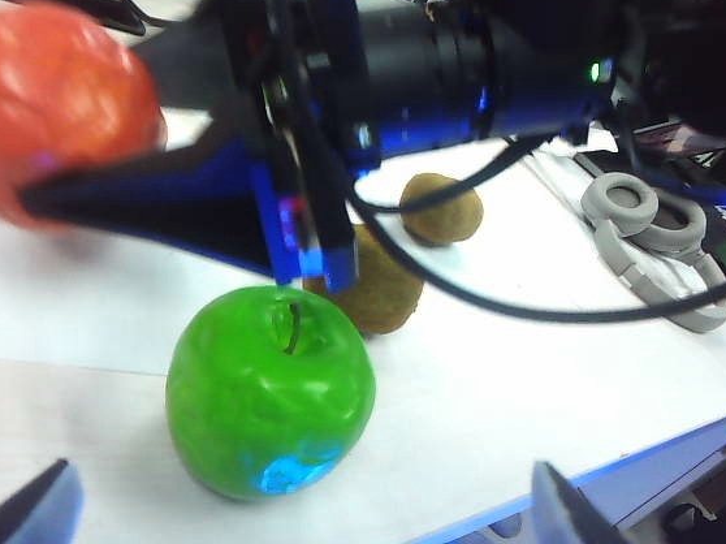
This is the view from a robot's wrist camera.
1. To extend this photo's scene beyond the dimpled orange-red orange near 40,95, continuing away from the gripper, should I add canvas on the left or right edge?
Left.
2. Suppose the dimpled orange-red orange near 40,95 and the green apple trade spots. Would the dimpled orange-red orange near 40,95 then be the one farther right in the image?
Yes.
